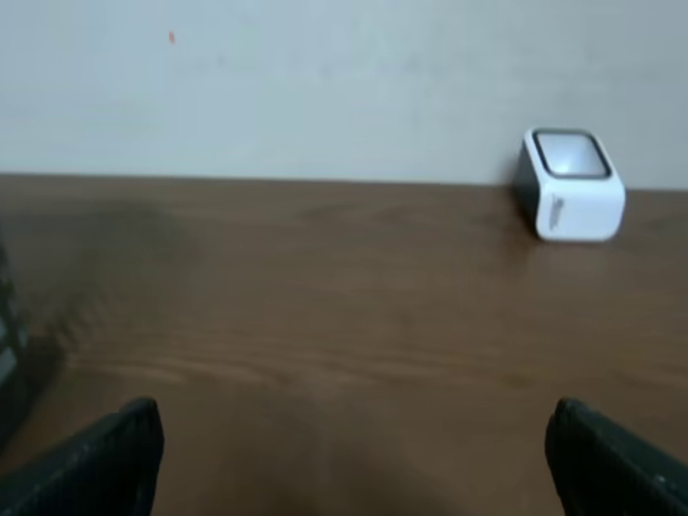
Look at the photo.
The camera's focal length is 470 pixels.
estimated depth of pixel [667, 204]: 0.576 m.
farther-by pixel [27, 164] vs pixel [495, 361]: 0.276 m.
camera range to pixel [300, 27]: 0.518 m.
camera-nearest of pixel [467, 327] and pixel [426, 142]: Pixel [467, 327].
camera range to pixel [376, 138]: 0.583 m.
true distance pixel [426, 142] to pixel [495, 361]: 0.332 m.
